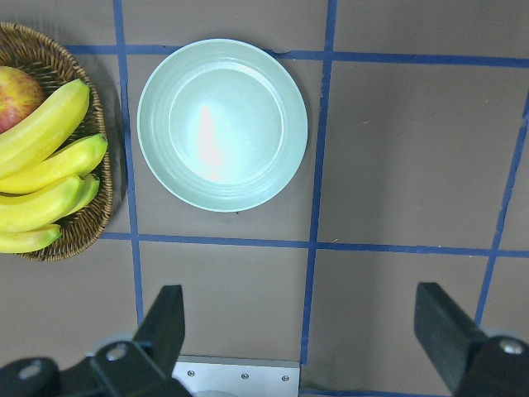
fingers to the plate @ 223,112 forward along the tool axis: 317 mm.
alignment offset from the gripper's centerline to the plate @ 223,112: Left 75 mm, then up 76 mm.
